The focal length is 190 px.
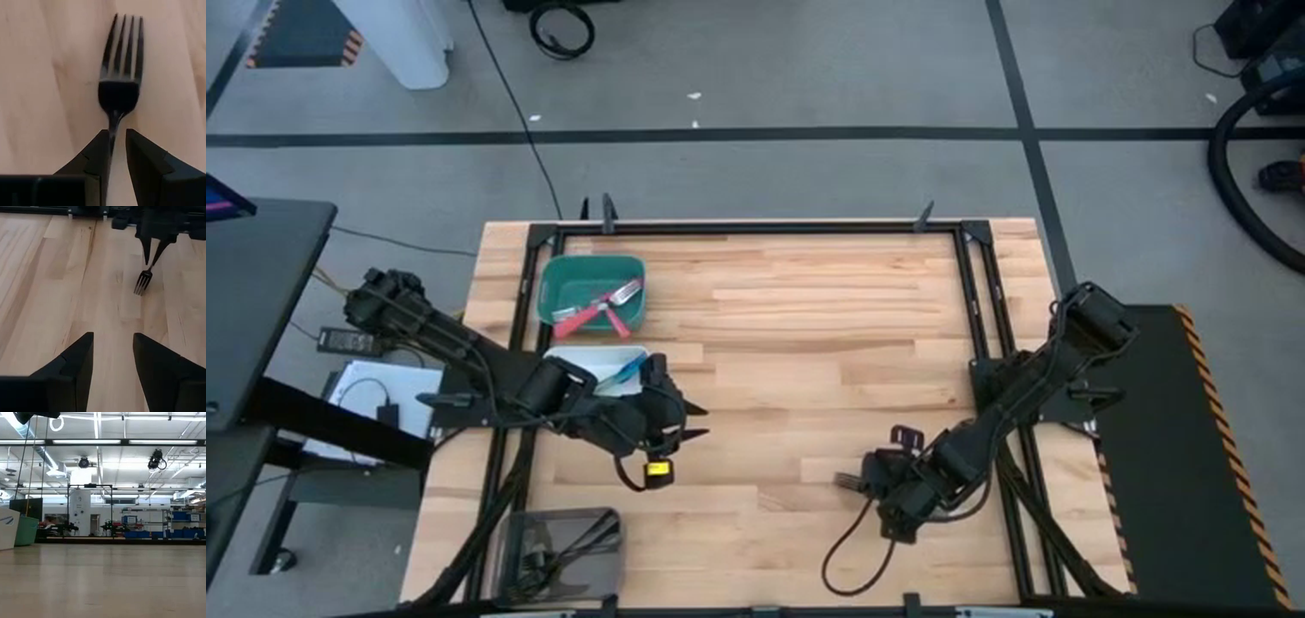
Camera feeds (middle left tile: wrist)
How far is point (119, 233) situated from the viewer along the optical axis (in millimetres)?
531

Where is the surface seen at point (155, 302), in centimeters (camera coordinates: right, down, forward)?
(11.2, -1.4, 39.7)

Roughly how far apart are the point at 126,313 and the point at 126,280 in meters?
0.091

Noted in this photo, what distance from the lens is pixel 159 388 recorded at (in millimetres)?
72

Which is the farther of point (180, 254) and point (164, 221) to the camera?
point (180, 254)

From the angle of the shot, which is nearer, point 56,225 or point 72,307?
point 72,307

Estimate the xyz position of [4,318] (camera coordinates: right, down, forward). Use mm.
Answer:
(-201, 19, 372)

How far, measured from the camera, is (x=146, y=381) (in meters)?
0.086

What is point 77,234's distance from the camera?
529 mm

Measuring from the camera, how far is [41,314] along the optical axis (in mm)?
377

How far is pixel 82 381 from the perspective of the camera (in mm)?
70

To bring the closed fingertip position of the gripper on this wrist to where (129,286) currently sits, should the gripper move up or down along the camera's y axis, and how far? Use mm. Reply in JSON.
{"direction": "up", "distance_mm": 71}

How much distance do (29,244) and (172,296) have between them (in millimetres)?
394

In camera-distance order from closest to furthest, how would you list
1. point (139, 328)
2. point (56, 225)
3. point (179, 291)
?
point (139, 328), point (179, 291), point (56, 225)

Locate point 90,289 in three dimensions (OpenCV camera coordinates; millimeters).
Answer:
(-29, -44, 416)

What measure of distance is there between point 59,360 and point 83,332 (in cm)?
28.8

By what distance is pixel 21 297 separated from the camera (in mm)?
402

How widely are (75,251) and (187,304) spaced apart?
0.303 m

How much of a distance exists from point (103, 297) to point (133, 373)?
16.8cm

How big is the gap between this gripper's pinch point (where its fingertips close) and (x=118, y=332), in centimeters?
24.8

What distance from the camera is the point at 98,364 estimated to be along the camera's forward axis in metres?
0.321

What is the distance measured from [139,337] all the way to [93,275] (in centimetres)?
35.5

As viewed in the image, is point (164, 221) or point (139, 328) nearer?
point (164, 221)

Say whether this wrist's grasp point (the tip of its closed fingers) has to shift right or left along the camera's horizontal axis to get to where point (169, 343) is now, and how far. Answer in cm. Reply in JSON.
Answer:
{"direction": "right", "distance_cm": 11.4}

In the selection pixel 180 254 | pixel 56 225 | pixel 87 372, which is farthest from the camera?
pixel 56 225

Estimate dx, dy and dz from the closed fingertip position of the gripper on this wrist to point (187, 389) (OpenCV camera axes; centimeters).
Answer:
(1.7, 0.4, -5.5)

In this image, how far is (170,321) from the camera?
37.1 cm
